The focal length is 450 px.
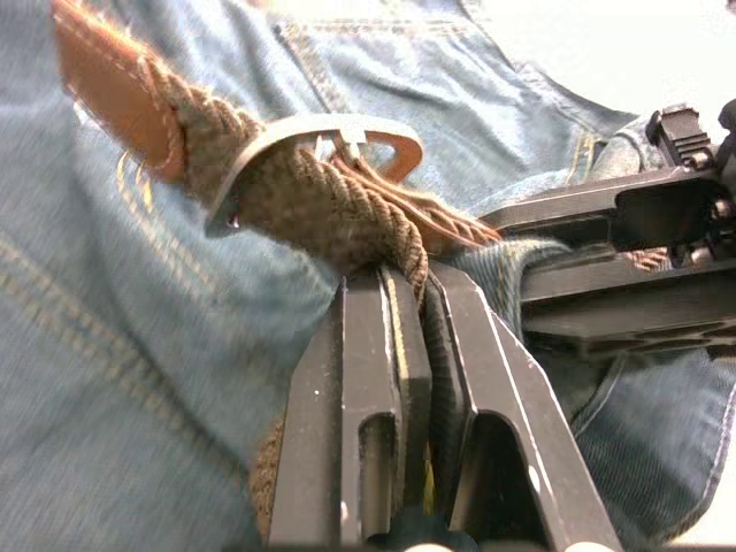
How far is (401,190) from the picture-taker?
0.088 m

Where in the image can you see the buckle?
(309, 137)

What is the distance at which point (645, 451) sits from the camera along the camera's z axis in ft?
0.515

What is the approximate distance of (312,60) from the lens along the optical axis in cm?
23.8

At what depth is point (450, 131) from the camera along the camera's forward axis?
0.801 ft

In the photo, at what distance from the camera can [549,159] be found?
25.8 centimetres

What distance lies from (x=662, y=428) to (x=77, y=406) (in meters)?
0.192

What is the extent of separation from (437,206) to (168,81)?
0.056 metres

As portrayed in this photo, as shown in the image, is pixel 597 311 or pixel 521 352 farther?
pixel 597 311

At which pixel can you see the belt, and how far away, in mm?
[316,207], 82 mm

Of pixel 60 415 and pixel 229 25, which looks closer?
pixel 60 415

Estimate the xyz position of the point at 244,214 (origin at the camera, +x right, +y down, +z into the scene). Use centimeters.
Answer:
(-2.3, -1.1, 8.6)

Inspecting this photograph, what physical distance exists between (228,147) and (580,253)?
83mm

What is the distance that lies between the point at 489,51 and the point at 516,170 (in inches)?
4.49

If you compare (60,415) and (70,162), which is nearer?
(60,415)

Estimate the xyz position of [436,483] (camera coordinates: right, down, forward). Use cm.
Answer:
(1.1, 3.1, 6.7)

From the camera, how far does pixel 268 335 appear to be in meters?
0.144

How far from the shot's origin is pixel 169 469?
12.3 centimetres

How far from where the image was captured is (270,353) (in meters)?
0.141
